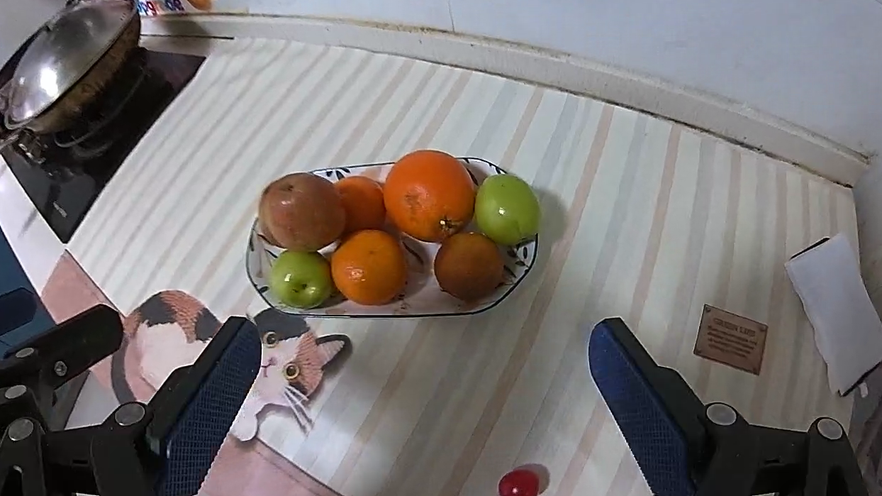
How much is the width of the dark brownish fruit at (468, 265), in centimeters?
It measures about 5.4 centimeters.

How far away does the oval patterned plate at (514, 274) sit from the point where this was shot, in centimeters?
The camera is 35.6 centimeters from the oval patterned plate at (514, 274).

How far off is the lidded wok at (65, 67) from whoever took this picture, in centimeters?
Its depth is about 48.3 centimeters.

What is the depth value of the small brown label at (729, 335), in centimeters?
About 30.6 centimeters.

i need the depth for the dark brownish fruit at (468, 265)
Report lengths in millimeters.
It's roughly 333 millimeters from the lens.

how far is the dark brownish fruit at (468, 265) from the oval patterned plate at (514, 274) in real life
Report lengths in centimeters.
Straight line: 4.9 centimeters.

